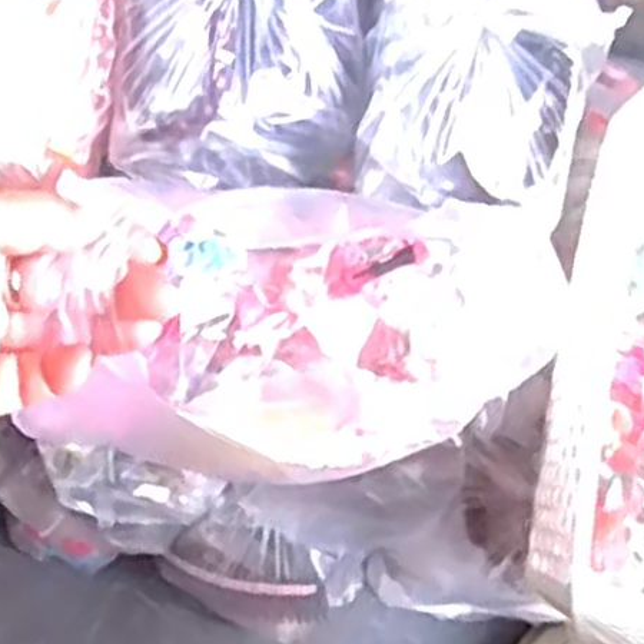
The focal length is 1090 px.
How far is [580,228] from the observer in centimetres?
58.0

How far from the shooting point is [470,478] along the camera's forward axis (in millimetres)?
585

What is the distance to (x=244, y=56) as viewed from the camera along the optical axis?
522mm

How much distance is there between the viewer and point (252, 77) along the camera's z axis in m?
0.519

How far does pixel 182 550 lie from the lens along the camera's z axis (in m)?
0.641

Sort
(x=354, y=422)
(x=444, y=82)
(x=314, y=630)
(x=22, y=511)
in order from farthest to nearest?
(x=314, y=630), (x=22, y=511), (x=444, y=82), (x=354, y=422)

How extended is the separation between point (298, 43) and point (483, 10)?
0.091m

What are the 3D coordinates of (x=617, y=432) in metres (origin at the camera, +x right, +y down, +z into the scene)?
(0.141, 0.052, 0.538)

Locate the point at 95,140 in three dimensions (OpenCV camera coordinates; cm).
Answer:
(-11.7, -9.3, 54.9)

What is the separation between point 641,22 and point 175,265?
0.327 meters

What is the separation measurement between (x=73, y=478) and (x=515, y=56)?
0.302m

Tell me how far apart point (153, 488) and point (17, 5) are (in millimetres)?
253

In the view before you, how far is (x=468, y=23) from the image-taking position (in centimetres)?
52.6

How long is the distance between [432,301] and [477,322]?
24 mm

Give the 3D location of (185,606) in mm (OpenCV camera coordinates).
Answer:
(-88, 182, 713)

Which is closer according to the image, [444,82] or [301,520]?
[444,82]

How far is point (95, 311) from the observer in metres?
0.347

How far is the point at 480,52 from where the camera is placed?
529mm

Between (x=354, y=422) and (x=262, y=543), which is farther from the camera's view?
(x=262, y=543)

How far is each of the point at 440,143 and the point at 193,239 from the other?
0.131 metres

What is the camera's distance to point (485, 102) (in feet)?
1.752

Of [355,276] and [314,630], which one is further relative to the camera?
[314,630]

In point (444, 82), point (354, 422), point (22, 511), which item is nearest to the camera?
point (354, 422)
